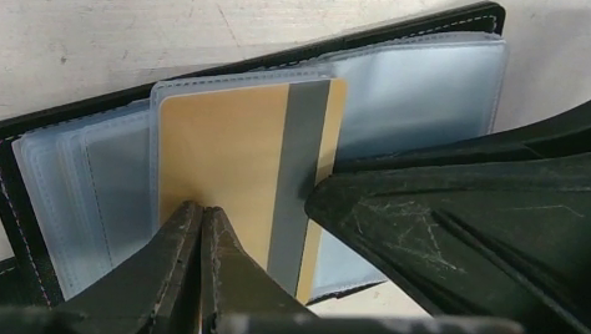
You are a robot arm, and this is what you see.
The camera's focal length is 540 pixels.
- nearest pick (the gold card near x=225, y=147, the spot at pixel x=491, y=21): the gold card near x=225, y=147
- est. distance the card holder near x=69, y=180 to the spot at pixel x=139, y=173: 18mm
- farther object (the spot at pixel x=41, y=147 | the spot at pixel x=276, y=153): the spot at pixel x=276, y=153
